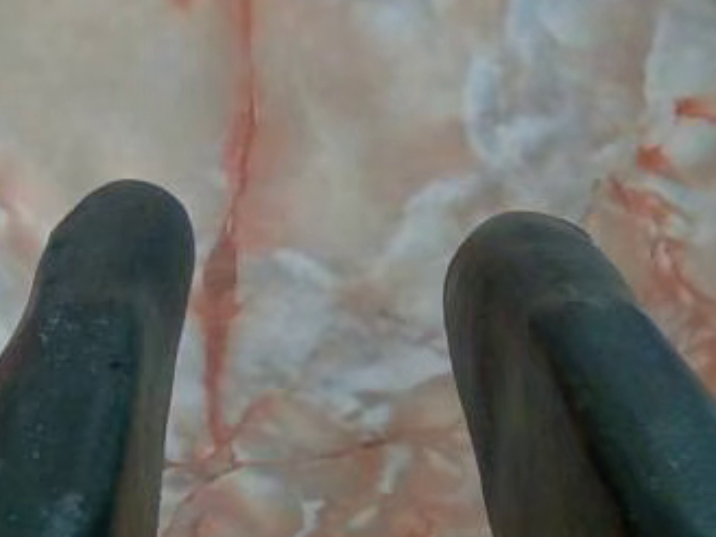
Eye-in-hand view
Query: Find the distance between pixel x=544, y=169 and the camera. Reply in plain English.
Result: Seen from the camera, pixel x=544, y=169 lies at a depth of 34.2 cm.
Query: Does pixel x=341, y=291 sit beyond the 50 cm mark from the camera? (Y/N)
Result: N.
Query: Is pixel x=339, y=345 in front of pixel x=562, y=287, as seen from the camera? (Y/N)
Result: N.
